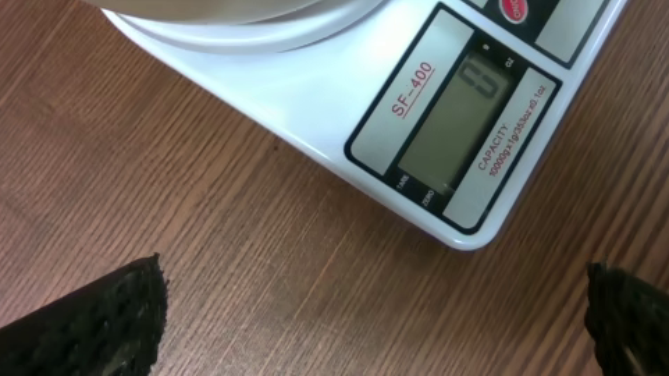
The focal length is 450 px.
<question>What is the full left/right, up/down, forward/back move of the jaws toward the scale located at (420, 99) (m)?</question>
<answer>0.013 m right, 0.009 m up and 0.081 m forward</answer>
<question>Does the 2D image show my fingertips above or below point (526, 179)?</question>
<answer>below</answer>
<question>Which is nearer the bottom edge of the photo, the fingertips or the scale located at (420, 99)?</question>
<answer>the fingertips</answer>
